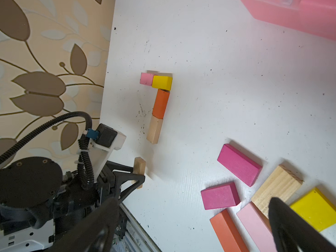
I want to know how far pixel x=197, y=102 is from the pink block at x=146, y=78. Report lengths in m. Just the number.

0.179

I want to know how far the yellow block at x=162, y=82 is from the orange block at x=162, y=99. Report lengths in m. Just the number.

0.038

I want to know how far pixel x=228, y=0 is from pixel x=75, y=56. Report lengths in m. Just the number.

0.653

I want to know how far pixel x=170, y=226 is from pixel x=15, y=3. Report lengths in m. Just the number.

0.783

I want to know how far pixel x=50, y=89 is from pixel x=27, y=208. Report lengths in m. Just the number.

0.579

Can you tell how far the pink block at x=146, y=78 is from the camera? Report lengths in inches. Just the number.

16.0

